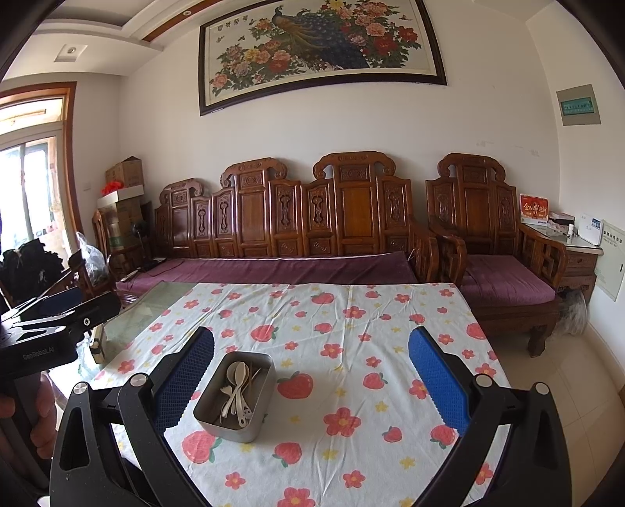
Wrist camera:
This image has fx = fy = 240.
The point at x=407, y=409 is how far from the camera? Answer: 15.0 in.
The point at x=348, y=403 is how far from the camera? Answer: 16.5 in.
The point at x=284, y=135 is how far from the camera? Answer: 57.6 in.
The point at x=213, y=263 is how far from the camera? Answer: 63.6 in.
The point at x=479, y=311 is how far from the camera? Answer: 32.7 in.
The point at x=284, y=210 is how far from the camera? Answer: 61.5 in.
